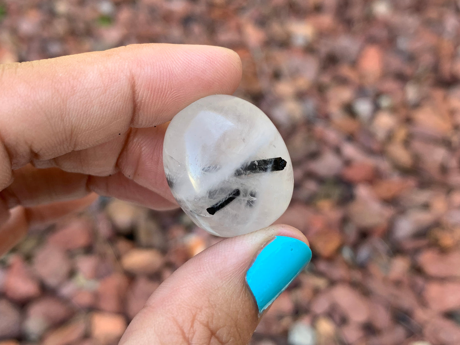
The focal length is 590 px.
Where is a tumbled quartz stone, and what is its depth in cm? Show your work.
Position in the image: (227, 165)
Edge pixels: (193, 103), (262, 227)
Apparent size = √((262 - 193)² + (227 - 103)²) = 142 px
Physical size ≈ 2.9 cm
Depth = focal length · physical size / apparent size = 590 · 2.9 / 142 = 12.0 cm
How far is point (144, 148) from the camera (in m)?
0.150
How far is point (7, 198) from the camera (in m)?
0.149
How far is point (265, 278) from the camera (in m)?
0.121
